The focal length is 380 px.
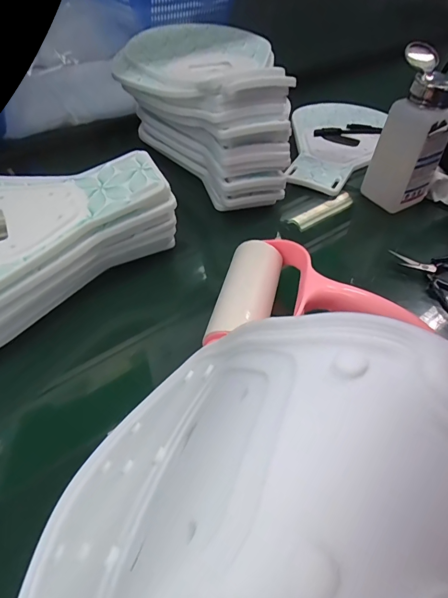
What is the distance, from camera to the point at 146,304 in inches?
16.73

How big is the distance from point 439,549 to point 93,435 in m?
0.860

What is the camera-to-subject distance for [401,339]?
9.1 cm

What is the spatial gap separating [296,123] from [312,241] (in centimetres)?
19.1

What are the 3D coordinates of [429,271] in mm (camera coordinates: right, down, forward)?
(193, -26, 357)

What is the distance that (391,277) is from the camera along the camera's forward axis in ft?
1.195

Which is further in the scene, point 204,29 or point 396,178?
point 204,29

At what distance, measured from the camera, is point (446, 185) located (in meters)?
0.423

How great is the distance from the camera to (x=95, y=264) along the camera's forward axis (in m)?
0.328

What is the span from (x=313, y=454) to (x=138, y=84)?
444mm

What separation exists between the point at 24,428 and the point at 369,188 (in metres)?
0.577

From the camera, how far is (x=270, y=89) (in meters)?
0.330

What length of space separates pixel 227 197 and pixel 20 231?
0.201 m

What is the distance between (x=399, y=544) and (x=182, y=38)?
1.814 feet

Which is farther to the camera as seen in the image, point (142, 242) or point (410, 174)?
point (410, 174)

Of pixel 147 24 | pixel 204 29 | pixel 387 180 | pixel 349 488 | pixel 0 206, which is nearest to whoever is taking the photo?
pixel 349 488

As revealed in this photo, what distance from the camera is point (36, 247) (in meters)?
0.277

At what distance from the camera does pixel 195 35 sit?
0.485 metres

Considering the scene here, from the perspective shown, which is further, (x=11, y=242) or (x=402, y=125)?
(x=402, y=125)

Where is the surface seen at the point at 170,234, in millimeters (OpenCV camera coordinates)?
(-49, -60, 355)

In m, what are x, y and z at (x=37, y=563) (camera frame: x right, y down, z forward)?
(-0.096, 0.137, 0.197)

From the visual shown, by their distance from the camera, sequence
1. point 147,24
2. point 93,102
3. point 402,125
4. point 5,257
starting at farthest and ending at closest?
point 147,24 → point 93,102 → point 402,125 → point 5,257

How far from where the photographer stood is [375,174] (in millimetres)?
420
